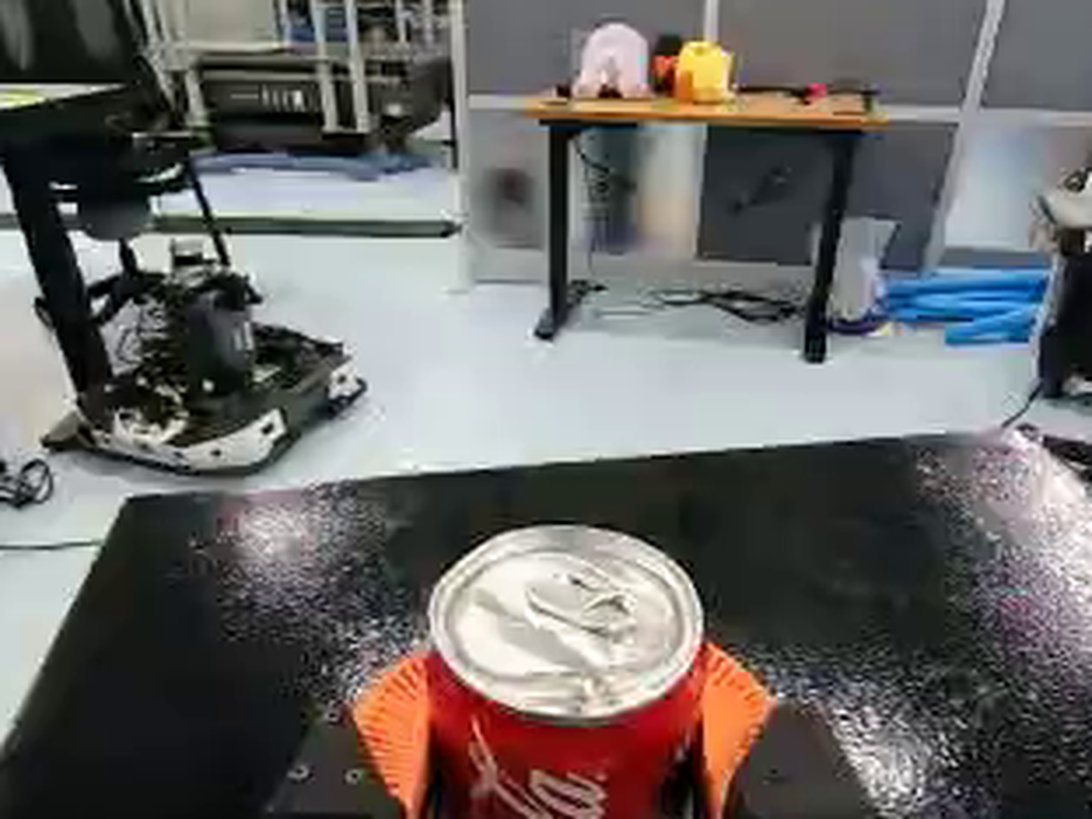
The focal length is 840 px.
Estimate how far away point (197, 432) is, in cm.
196.8
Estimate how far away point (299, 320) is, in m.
2.936
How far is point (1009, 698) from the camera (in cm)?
29.2
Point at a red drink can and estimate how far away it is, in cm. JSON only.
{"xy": [568, 628], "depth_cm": 16.0}
